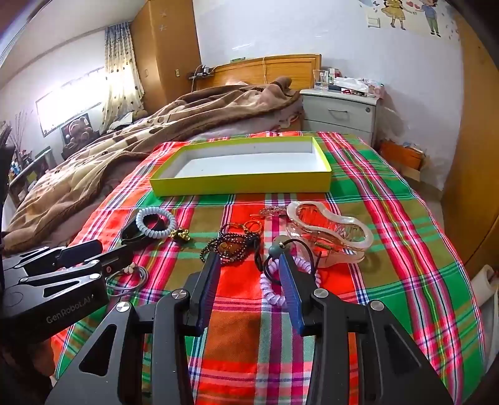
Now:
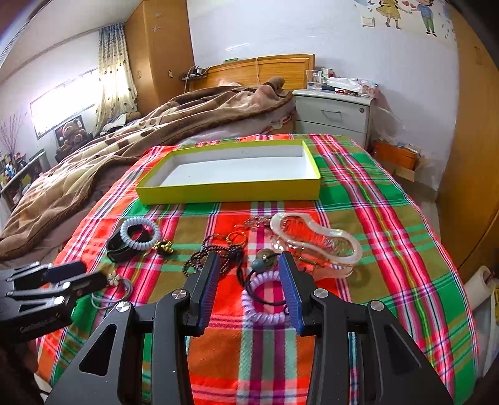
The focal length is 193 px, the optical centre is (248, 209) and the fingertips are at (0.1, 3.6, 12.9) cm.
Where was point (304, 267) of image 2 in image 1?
[319, 252]
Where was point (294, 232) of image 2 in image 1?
[308, 220]
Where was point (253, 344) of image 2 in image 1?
[272, 326]
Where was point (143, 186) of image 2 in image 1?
[157, 178]
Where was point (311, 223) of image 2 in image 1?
[325, 211]
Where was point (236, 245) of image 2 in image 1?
[253, 232]
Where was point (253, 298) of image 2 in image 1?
[271, 281]
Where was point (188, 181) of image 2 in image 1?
[202, 174]
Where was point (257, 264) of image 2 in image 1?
[274, 250]
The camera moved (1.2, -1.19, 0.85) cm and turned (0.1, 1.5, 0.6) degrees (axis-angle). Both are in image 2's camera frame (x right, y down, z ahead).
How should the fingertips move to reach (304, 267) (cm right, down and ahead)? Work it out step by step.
Same point in image 1: (319, 252)
Lens distortion: small
With the camera's turn undone = (319, 252) rotated by (-0.1, -1.5, -0.6) degrees = (314, 251)
Disparity in y = 251 − 267 = -16 px
Pixels from centre = 251 − 209 = 42 px
Depth = (focal length × move down − pixels from centre × move ahead) / disparity = (193 × (-1.19) − 42 × 0.85) / (-16) = (-229.67 − 35.7) / (-16) = -265.37 / (-16) = 16.6 cm
Right of the camera ≈ 5.2 cm
Down from the camera ≈ 5.3 cm
From the fingertips = (right, down, depth) − fingertips = (5.2, 5.3, 16.6) − (0.1, 3.6, 12.9) = (5.1, 1.7, 3.7) cm
Is that point where the fingertips would close? no
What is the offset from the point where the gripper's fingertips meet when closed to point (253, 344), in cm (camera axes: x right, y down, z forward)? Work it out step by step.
Same point in image 1: (272, 326)
Lens distortion: too large to triangulate
Estimated depth ≈ 12.0 cm
Right of the camera ≈ 0.4 cm
Down from the camera ≈ 10.2 cm
From the fingertips = (right, down, depth) − fingertips = (0.4, 10.2, 12.0) − (0.1, 3.6, 12.9) = (0.3, 6.6, -0.9) cm
Is that point where the fingertips would close? no
